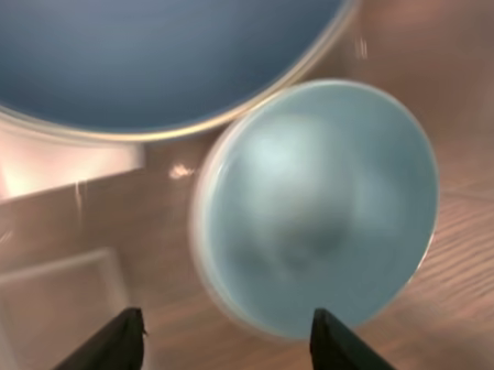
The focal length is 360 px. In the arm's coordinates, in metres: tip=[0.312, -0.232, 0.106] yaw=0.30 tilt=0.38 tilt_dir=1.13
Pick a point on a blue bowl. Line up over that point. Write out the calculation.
Blue bowl: at (318, 192)
Where the gripper would land: (175, 222)
Gap right in the picture ≈ 0.078 m
Gap up in the picture ≈ 0.019 m
Picture right, in the arm's axes = (cos(yaw), sin(yaw)) = (cos(0.30), sin(0.30)) = (0.955, 0.296)
Picture up, in the arm's axes = (-sin(yaw), cos(yaw)) = (-0.296, 0.955)
Move = gap right * picture right + gap up * picture up = 0.078 * (0.955, 0.296) + 0.019 * (-0.296, 0.955) = (0.069, 0.041) m
New position = tip + move = (0.312, -0.232) + (0.069, 0.041) = (0.381, -0.191) m
Distance to move = sqrt(0.069^2 + 0.041^2) = 0.080 m
Already lined up (within 0.02 m)? 0.080 >= 0.02, so no
